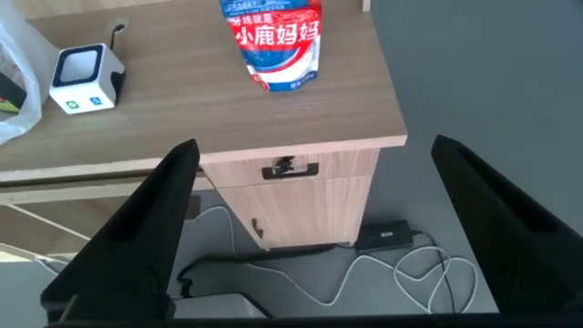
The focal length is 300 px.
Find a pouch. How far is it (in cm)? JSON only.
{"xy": [273, 41], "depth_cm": 46.9}
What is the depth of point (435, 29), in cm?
167.1
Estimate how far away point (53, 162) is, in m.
0.51
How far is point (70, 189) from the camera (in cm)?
60.0
